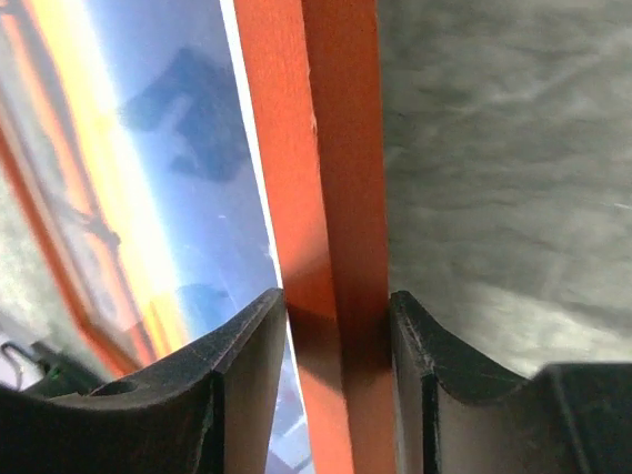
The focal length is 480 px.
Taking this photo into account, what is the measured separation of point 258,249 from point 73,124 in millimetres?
146

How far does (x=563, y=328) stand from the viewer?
0.449 feet

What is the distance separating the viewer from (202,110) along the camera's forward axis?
19.0 centimetres

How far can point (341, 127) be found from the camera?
0.101m

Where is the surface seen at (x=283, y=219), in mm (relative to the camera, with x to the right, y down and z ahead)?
(-7, -4, 116)

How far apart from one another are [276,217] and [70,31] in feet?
0.590

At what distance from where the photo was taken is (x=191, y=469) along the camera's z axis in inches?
2.63

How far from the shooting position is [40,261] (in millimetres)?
471

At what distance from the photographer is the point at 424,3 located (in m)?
0.123

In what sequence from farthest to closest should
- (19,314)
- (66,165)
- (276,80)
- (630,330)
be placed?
(19,314), (66,165), (630,330), (276,80)

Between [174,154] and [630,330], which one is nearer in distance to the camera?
[630,330]

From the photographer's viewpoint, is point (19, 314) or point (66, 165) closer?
point (66, 165)

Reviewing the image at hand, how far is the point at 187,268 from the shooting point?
0.851ft

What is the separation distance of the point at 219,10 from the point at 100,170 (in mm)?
152

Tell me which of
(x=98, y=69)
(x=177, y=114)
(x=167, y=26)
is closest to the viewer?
(x=167, y=26)

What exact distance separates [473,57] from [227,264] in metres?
0.147

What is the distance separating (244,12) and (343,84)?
0.079 feet

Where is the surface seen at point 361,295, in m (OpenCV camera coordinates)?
(0.012, 0.015, 0.120)

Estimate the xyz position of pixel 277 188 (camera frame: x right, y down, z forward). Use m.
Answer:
(-0.009, -0.011, 0.113)

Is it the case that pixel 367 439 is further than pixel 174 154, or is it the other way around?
pixel 174 154

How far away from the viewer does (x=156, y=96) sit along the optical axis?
20.8cm

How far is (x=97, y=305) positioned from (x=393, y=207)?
1.071 ft

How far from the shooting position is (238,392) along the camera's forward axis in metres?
0.091
